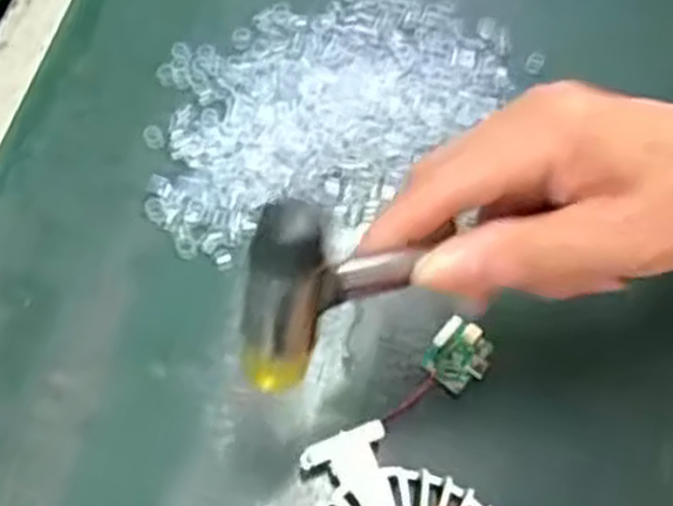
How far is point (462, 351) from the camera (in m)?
0.371
